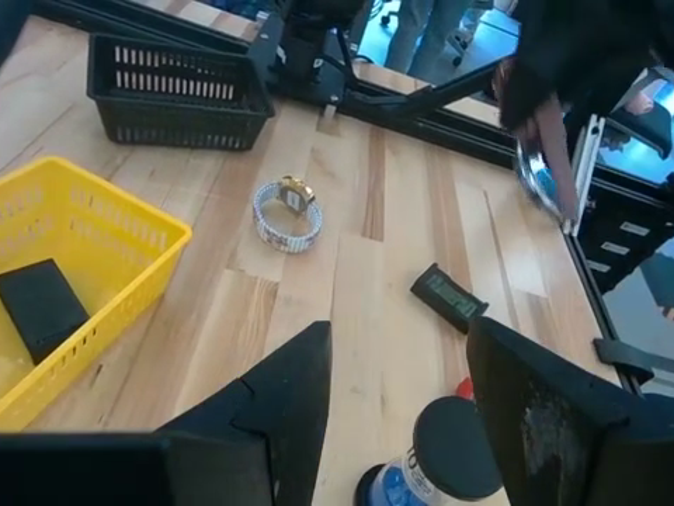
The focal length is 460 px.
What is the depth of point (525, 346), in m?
0.087
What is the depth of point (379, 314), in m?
0.377
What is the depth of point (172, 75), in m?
0.470
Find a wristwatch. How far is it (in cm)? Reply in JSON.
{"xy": [287, 190], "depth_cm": 40.4}
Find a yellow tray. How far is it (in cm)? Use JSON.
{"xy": [49, 212], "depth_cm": 31.0}
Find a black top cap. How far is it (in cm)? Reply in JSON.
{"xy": [455, 461], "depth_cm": 20.1}
